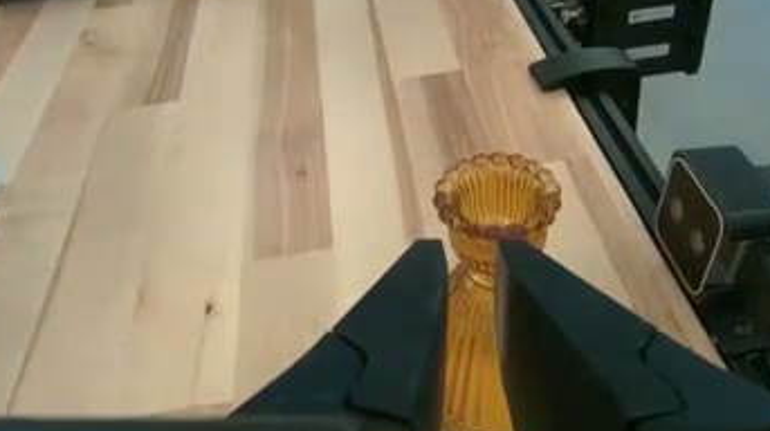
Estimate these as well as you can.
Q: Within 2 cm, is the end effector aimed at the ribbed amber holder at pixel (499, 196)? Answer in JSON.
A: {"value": false}
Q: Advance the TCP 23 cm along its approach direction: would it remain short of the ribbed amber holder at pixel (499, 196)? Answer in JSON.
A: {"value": false}
